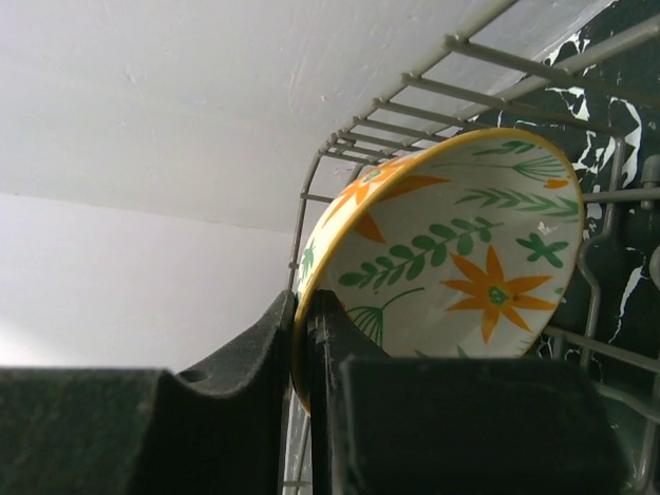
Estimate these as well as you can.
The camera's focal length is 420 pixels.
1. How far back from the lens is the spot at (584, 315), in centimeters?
16.5 cm.
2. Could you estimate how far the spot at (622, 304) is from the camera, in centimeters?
15.0 cm.
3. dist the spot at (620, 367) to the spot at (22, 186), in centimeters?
75.3 cm.
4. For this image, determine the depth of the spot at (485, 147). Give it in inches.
5.3 in.
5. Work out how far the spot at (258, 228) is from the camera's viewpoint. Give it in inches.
29.0 in.
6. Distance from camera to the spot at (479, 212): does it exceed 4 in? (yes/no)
Yes.
